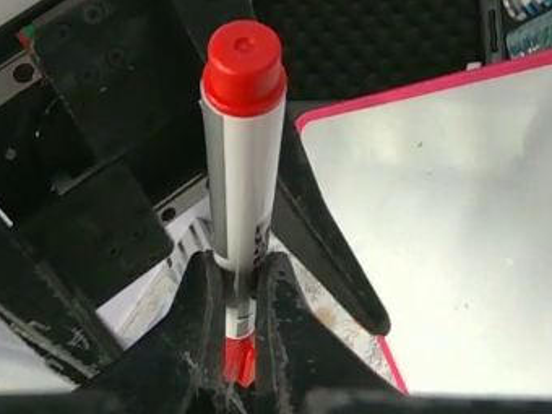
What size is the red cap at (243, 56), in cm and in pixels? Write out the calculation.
Physical span ≈ 1.2 cm
Edge pixels: (243, 20), (243, 116)
Apparent span = 116 − 20 = 96 px
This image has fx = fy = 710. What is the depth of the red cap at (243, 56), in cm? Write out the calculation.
Distance = focal length × physical span / apparent span = 710 × 1.2 / 96 = 8.9 cm
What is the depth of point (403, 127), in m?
0.365
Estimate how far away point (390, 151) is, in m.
0.380
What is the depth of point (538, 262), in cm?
34.2
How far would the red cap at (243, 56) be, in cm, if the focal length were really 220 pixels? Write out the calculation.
Distance = focal length × physical span / apparent span = 220 × 1.2 / 96 = 2.8 cm
